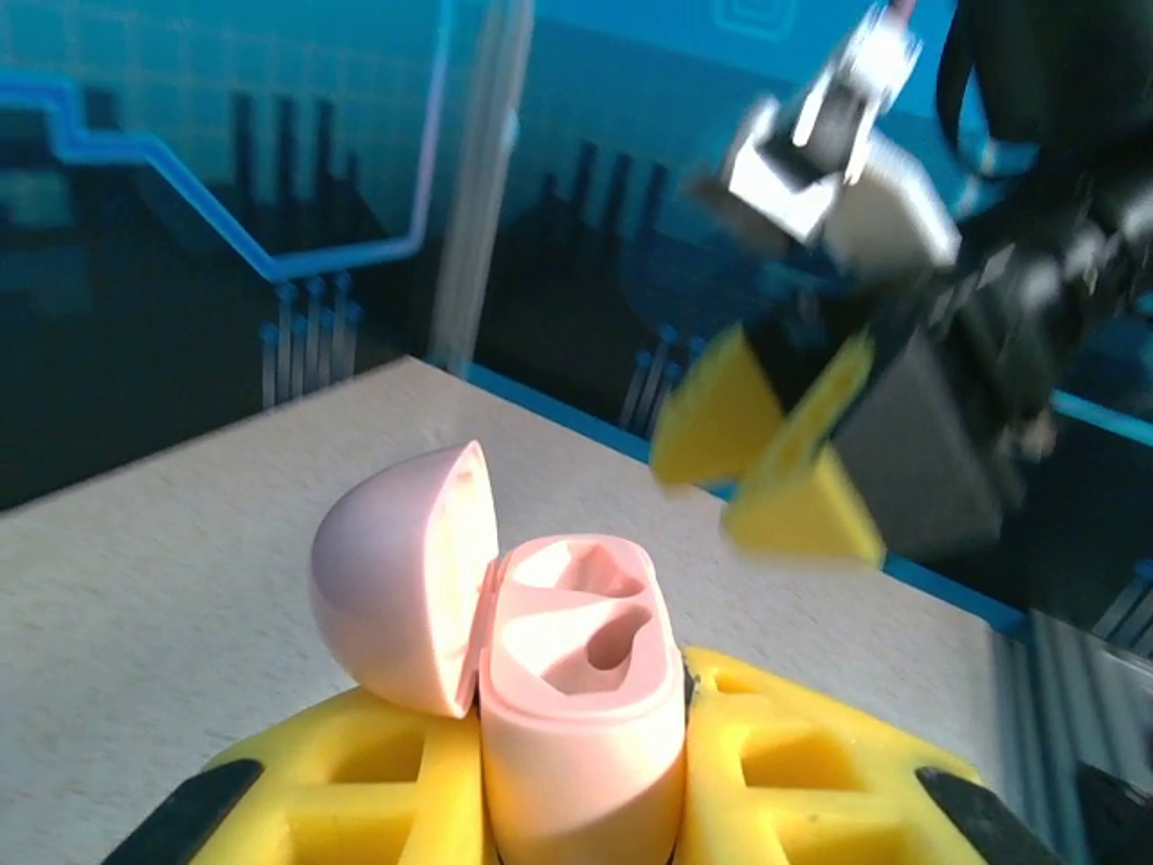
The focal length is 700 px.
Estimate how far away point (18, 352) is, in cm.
47.3
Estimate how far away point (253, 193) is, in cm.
58.7
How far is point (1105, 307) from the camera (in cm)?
21.6
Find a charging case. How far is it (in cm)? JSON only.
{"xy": [581, 705], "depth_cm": 6.1}
